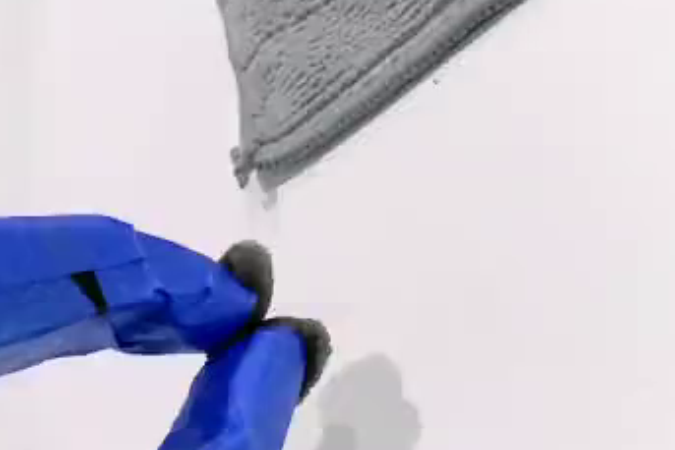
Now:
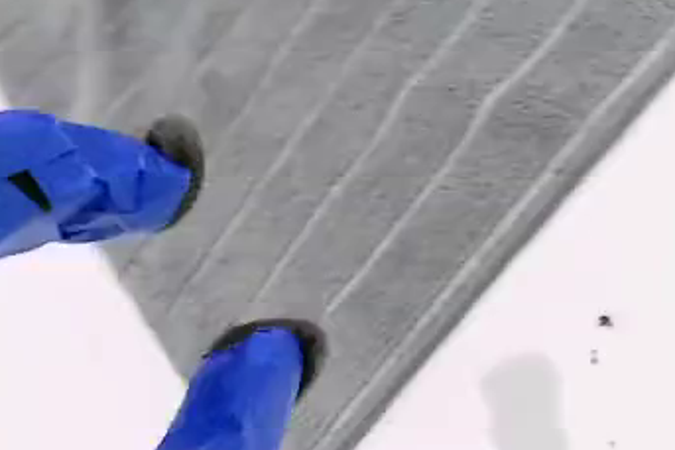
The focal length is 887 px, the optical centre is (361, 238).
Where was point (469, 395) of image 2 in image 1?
[582, 83]
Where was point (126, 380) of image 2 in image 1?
[175, 27]
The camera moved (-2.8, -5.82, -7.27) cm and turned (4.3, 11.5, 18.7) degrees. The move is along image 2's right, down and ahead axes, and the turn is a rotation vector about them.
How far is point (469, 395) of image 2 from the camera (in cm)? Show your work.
Match in image 1: (582, 83)
Lens distortion: small
Corrected for the turn = (582, 83) rotated by (-4.3, -11.5, -18.7) degrees = (353, 121)
Disparity in y = 121 - 395 = -274 px
Pixels from centre = 121 - 238 = -117 px
Depth = (focal length * move down - pixels from centre * move ahead) / disparity = (887 * (-5.82) - (-117) * (-7.27)) / (-274) = (-5162.34 - 850.59) / (-274) = -6012.93 / (-274) = 21.9 cm
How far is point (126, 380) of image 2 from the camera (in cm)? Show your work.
Match in image 1: (175, 27)
Lens distortion: small
Corrected for the turn = (175, 27) rotated by (-4.3, -11.5, -18.7) degrees = (-67, 187)
Disparity in x = -67 - 126 = -193 px
Pixels from centre = -67 - 361 = -428 px
Depth = (focal length * move right - pixels from centre * move ahead) / disparity = (887 * (-2.8) - (-428) * (-7.27)) / (-193) = (-2483.6 - 3111.56) / (-193) = -5595.16 / (-193) = 29.0 cm
